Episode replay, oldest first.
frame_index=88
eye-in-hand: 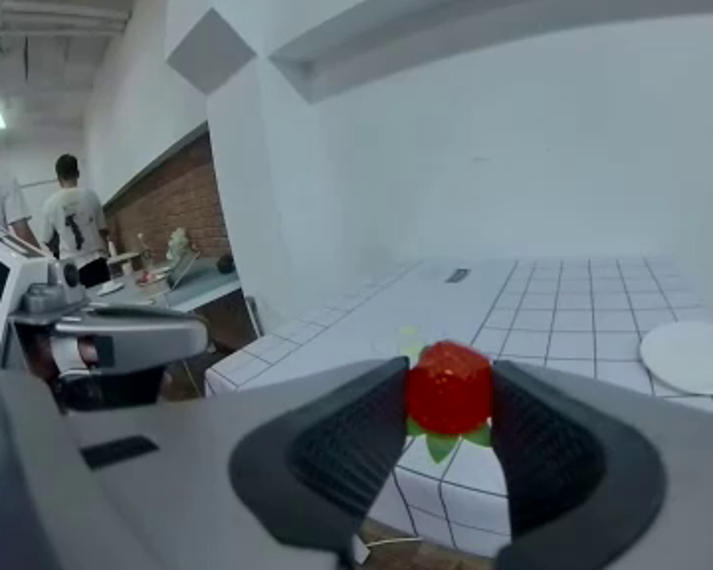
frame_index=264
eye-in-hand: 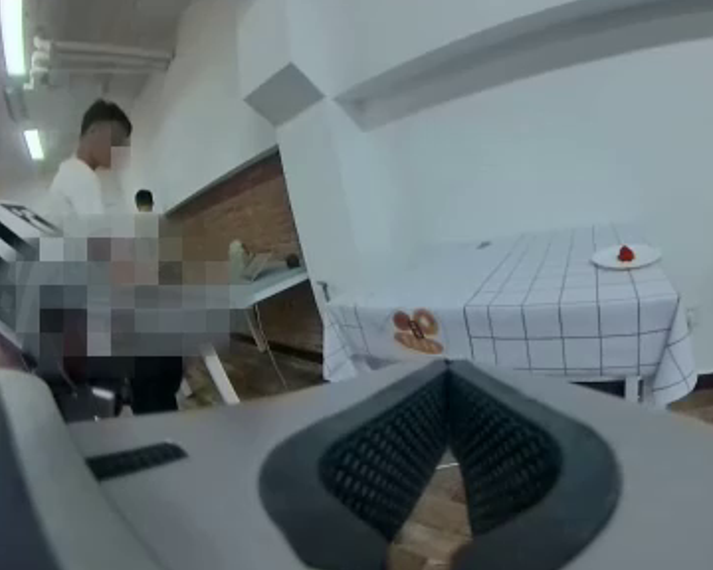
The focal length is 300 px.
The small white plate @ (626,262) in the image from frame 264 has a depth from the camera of 452 mm.
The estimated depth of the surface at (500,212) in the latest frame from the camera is 983 mm.
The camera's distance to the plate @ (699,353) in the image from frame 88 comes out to 220 mm.
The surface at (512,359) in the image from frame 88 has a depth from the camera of 384 mm.
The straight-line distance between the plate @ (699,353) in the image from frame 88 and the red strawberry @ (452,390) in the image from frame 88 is 397 mm.
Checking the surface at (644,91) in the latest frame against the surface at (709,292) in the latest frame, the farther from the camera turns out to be the surface at (709,292) in the latest frame.
